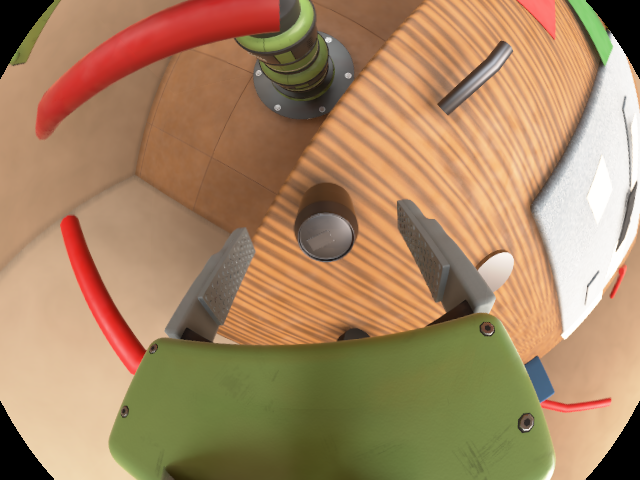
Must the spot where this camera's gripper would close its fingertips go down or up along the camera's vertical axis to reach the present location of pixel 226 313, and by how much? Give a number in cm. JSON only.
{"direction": "down", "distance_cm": 4.8}

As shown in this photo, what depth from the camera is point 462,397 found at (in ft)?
0.086

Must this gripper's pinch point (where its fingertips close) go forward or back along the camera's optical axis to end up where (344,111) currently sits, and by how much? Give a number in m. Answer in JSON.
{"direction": "forward", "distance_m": 0.071}

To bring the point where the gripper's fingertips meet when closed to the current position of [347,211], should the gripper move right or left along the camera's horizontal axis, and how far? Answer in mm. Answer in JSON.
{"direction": "right", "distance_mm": 25}

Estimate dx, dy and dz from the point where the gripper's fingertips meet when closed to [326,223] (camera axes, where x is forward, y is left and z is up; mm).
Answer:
(52, -5, 7)

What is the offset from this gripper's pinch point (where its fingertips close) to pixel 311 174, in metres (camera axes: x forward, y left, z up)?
(0.113, 0.011, 0.073)

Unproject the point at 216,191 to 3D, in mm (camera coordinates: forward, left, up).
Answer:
(1018, 540, 253)

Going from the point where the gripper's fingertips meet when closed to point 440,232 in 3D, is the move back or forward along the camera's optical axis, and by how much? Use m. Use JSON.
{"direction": "back", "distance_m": 0.053}

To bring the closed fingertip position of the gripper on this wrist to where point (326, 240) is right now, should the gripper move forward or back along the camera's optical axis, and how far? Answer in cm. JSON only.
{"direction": "forward", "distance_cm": 6.0}

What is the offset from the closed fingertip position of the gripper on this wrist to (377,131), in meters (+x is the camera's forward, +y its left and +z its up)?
(0.081, -0.067, 0.120)

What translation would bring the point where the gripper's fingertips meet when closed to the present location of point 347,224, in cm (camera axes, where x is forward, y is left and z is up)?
(5.2, -2.5, 0.6)

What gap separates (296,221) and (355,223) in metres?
0.057

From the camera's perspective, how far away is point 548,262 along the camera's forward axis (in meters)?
0.323

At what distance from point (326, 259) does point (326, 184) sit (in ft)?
0.288

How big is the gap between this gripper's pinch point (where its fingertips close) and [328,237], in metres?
0.059

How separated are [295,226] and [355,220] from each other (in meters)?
0.059

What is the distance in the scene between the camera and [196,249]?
36.14 inches

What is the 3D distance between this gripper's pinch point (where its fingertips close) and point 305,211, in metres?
0.060

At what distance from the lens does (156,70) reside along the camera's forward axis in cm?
59.4

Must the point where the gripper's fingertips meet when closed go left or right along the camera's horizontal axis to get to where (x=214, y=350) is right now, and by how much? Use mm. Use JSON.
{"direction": "left", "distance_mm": 29}
